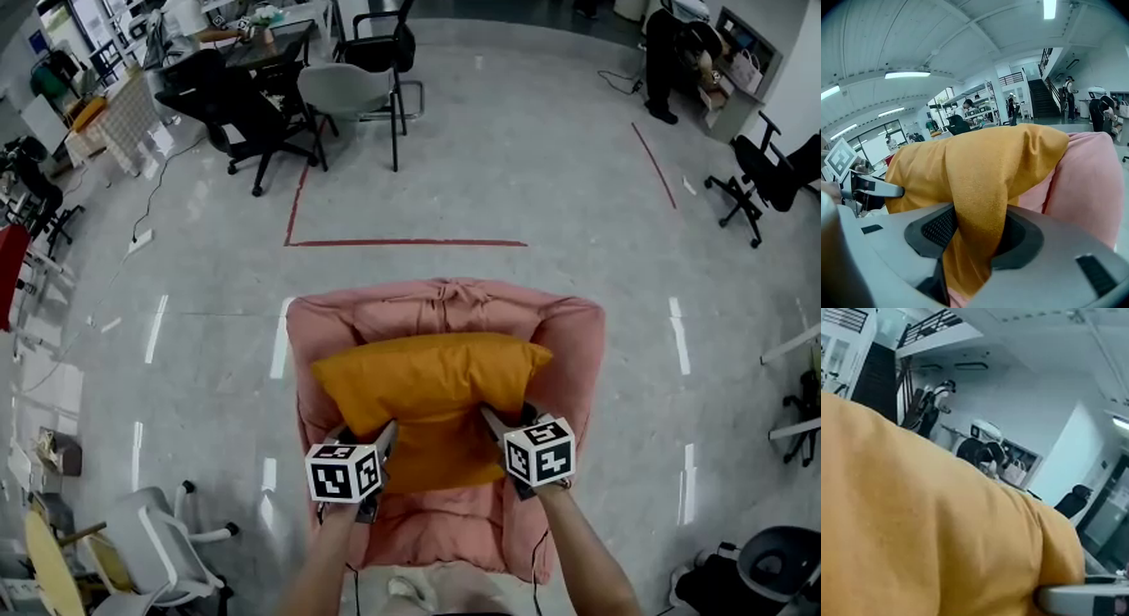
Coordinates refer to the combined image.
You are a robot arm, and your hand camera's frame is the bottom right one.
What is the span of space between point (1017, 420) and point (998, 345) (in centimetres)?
140.8

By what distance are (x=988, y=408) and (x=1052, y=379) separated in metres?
1.329

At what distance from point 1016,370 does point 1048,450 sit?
179.9cm

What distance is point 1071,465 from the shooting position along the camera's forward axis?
4.002 m

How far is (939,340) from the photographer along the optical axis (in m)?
4.709

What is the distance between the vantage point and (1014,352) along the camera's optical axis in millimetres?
3878

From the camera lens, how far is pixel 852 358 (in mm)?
5364

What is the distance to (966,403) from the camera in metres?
5.107

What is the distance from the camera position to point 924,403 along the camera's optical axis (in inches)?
172.66

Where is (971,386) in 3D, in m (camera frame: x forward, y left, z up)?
(5.169, 0.021, 1.722)

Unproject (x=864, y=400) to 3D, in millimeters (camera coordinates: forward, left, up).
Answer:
(4796, 2521, 1631)

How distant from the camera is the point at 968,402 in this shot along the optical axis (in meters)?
5.091

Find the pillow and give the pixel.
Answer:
(858, 521)

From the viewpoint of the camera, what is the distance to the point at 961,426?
5010mm
